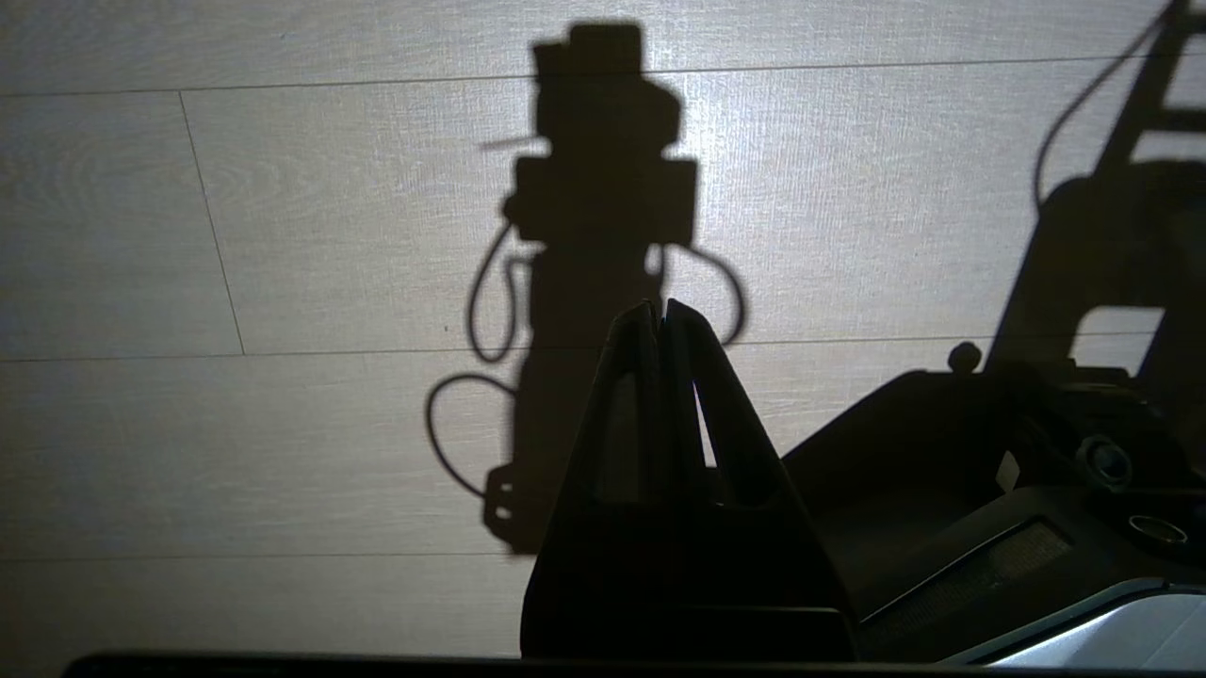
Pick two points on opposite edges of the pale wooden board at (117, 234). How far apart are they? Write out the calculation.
Actual span: about 20.0 cm
Endpoints: (114, 95), (120, 355)
Span in the image = sqrt((120 - 114)^2 + (355 - 95)^2) = 260 px
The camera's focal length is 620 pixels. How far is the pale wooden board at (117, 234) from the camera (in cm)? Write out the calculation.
Depth = focal length * actual span / span in the image = 620 * 20.0 / 260 = 47.7 cm
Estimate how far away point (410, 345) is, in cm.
48.2
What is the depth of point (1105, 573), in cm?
26.2
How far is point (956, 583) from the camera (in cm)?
31.0
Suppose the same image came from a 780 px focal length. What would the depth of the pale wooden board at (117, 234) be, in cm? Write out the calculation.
Depth = focal length * actual span / span in the image = 780 * 20.0 / 260 = 60.0 cm
